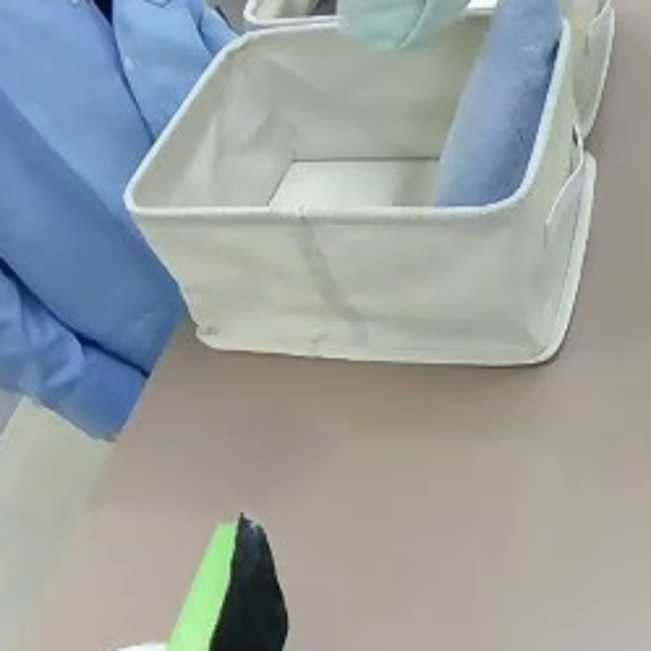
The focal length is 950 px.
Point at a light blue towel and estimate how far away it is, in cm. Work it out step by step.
Location: (495, 129)
Edge pixels: (471, 72), (546, 97)
Span in the image = √((546 − 471)² + (97 − 72)²) = 79 px
Actual span ≈ 5.4 cm
Distance = focal length × actual span / span in the image = 950 × 5.4 / 79 = 64.9 cm
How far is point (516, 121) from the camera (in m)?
0.626
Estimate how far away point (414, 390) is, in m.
0.633
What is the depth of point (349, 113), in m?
0.788
